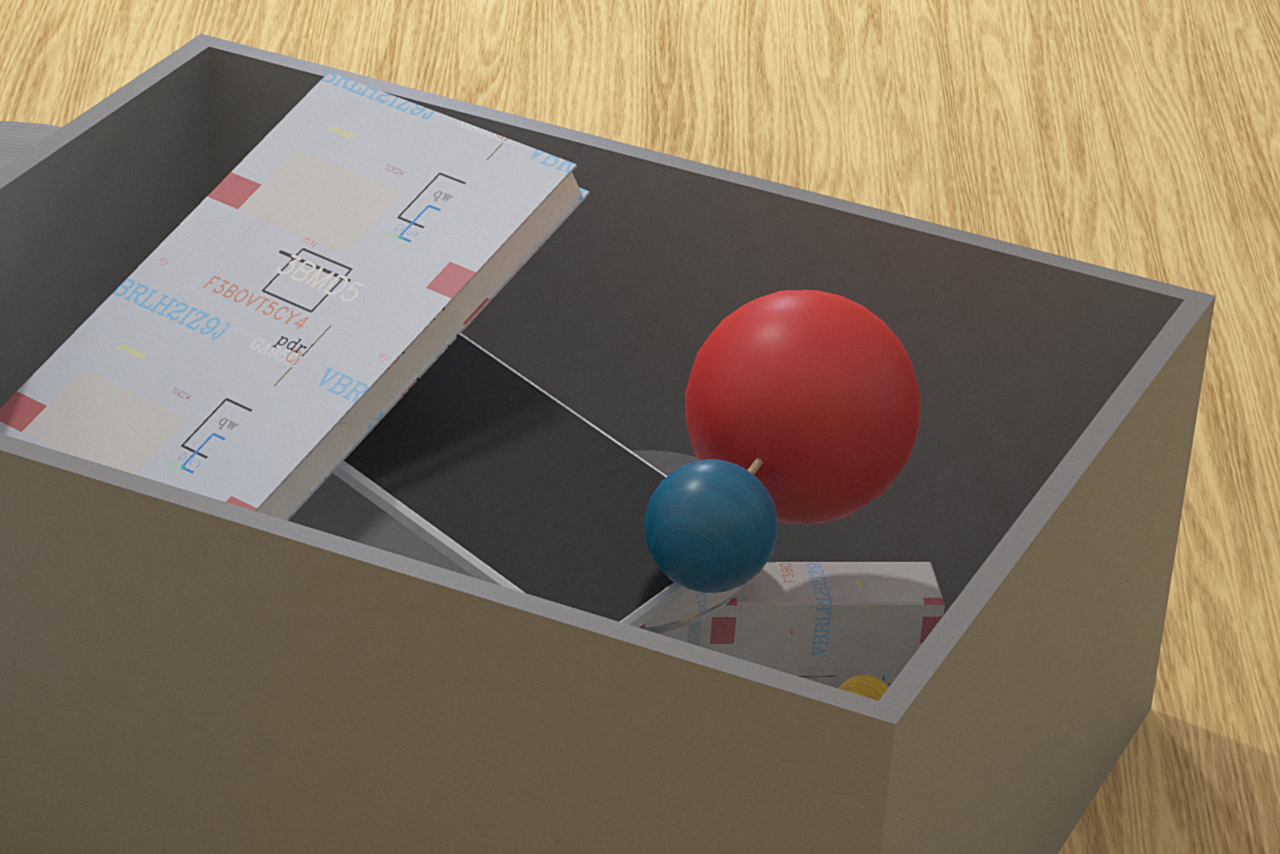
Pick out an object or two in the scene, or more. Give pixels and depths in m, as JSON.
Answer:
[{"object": "phone", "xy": [516, 488], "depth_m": 1.271}, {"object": "book", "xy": [298, 300], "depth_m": 1.303}]

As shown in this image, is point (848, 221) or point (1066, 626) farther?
point (848, 221)

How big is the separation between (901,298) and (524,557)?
7.59 inches

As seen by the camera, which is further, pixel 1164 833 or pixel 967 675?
pixel 1164 833

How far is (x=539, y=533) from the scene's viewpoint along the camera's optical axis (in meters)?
1.256

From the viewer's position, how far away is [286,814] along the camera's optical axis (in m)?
1.190

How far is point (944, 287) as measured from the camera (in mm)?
1351

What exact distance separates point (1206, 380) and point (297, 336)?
484 mm

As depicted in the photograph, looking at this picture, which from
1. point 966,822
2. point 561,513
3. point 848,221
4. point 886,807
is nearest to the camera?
point 886,807

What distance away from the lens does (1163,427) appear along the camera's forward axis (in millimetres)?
1295

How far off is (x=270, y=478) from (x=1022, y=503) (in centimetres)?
28.6

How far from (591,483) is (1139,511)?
0.185 metres

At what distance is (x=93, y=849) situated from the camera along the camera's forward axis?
1232mm

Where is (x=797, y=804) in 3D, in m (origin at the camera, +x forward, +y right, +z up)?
(1.103, 0.045, -0.108)

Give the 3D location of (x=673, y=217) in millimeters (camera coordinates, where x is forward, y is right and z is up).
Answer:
(1386, 12, 75)

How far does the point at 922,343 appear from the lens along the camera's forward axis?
1.364m

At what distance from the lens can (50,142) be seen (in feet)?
4.466

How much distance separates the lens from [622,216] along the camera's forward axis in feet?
4.577
